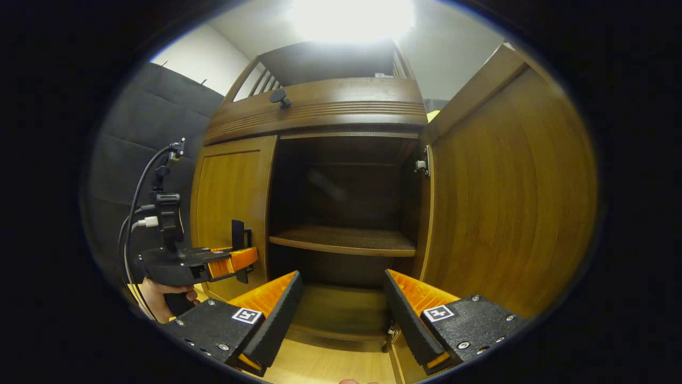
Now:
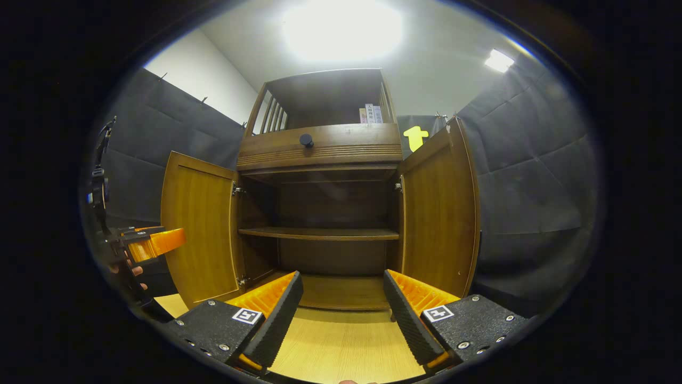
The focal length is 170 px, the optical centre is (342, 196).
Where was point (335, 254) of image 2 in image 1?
[328, 256]
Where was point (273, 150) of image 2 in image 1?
[243, 117]
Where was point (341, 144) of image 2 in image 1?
[331, 101]
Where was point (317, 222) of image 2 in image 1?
[308, 215]
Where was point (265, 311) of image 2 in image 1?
on the gripper
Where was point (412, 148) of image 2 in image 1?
hidden
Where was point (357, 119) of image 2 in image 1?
hidden
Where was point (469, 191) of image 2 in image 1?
moved
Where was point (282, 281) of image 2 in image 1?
on the gripper
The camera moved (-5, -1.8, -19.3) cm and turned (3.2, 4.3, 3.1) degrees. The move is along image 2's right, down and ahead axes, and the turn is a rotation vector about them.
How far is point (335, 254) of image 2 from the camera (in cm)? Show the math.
In image 1: (328, 256)
Lens distortion: too large to triangulate
Depth by eye ≈ 80.4 cm
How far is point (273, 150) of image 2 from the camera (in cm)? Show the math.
In image 1: (243, 117)
Lens distortion: too large to triangulate
Depth by eye ≈ 50.6 cm
